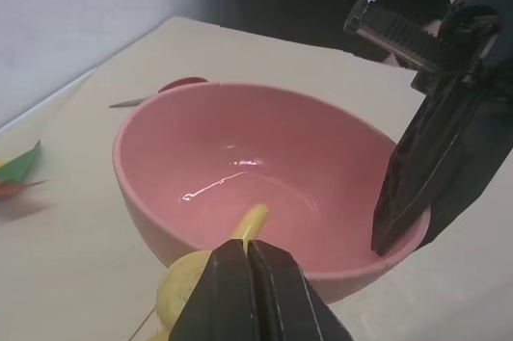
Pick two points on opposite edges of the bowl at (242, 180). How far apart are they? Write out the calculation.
True span ≈ 13.1 cm
Edges: (113, 151), (427, 223)
Span in the image = √((427 − 113)² + (223 − 151)²) = 322 px
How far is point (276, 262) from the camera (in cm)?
7.8
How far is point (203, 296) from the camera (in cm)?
7.0
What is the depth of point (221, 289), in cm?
6.9
